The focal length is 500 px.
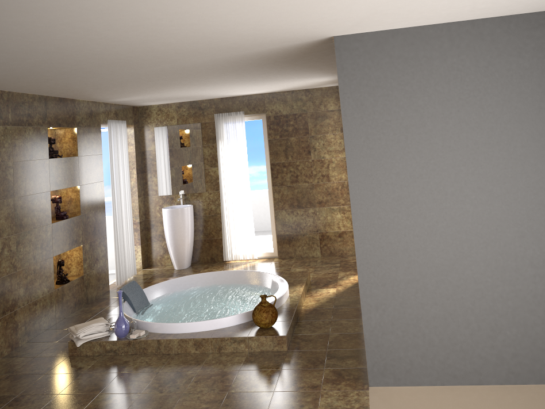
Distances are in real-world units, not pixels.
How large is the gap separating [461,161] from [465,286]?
85 centimetres

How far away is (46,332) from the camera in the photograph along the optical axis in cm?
561

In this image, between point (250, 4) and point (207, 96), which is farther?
point (207, 96)

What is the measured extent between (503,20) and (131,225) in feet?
19.1

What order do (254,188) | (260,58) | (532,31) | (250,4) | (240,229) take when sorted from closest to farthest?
(250,4), (532,31), (260,58), (240,229), (254,188)

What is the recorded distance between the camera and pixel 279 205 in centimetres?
769

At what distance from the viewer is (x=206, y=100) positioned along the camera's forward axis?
7.66 m

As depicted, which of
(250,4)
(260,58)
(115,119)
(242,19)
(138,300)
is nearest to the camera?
(250,4)

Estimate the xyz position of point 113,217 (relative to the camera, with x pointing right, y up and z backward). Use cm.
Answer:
(-216, -16, -702)

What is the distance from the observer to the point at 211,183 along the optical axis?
7.82 m

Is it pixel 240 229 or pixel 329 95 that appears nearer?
pixel 329 95

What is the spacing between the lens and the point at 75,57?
3516mm

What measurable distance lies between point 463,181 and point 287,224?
14.3 ft

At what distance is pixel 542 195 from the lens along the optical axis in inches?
136

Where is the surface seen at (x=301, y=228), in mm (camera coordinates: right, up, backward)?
(434, -334, -7675)

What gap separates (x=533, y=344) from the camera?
3.60 meters

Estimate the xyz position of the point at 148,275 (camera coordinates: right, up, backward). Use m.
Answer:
(-1.79, -0.98, -7.61)

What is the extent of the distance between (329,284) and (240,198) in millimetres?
2131

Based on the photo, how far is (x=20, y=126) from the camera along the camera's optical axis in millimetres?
5150

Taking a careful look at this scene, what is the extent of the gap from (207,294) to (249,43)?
339 cm

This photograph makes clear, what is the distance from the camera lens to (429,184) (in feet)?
11.7

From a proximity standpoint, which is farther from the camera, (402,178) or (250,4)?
(402,178)

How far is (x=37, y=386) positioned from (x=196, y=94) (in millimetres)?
3817
